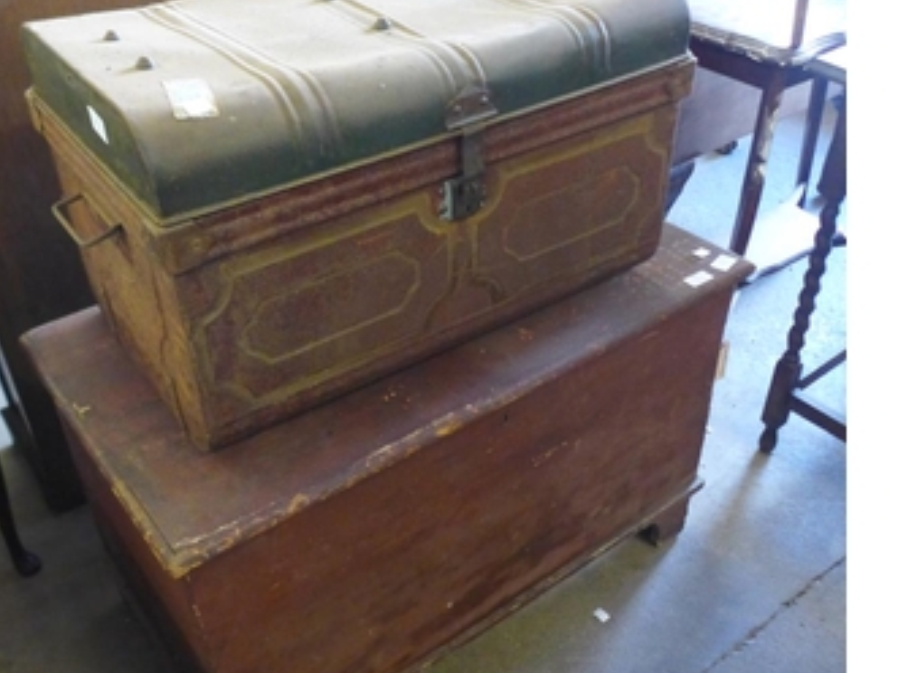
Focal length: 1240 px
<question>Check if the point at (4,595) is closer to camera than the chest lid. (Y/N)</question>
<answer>N</answer>
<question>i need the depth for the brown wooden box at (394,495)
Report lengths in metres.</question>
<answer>roughly 1.47m</answer>
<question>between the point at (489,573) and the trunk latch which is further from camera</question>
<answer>the point at (489,573)</answer>
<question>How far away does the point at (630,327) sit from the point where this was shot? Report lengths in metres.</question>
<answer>roughly 1.57m</answer>
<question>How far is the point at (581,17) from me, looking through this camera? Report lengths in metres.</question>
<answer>roughly 1.42m</answer>
